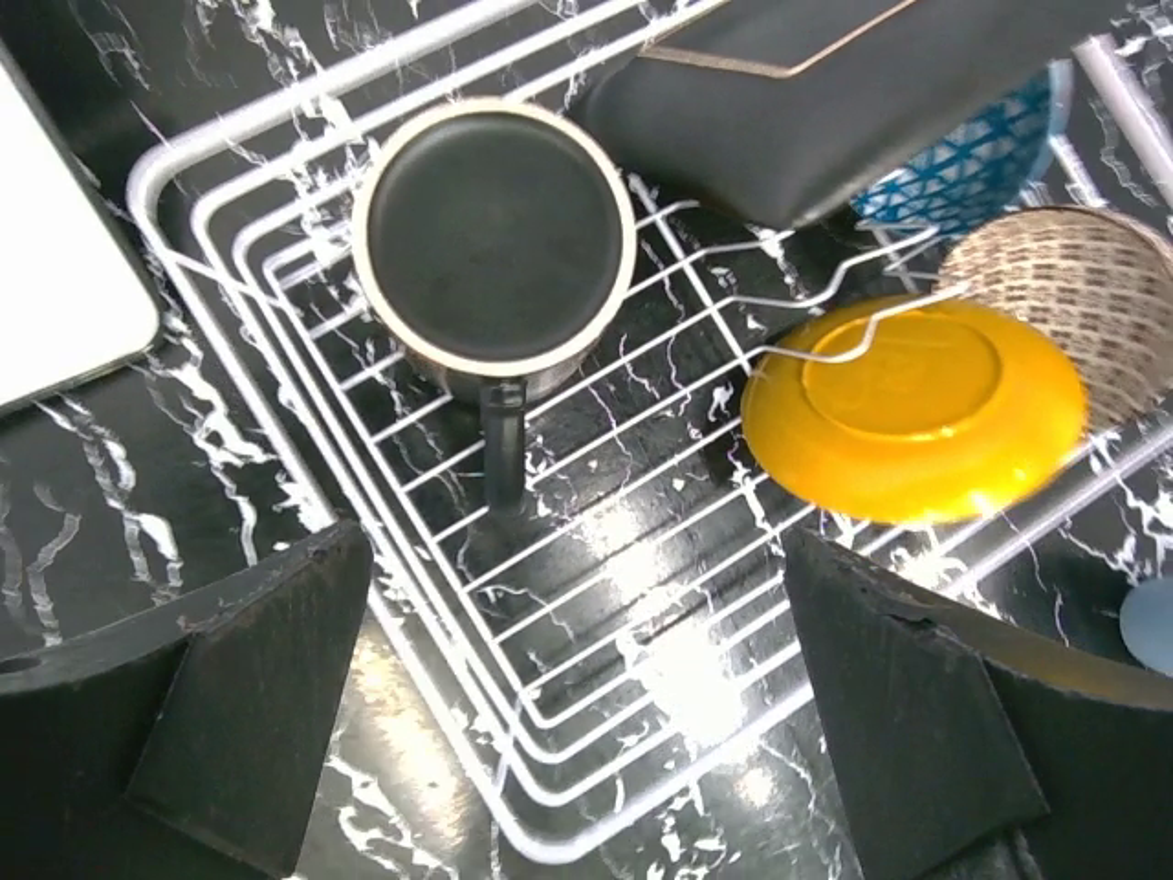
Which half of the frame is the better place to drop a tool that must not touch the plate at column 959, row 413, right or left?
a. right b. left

b. left

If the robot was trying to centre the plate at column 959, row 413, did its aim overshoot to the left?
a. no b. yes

b. yes

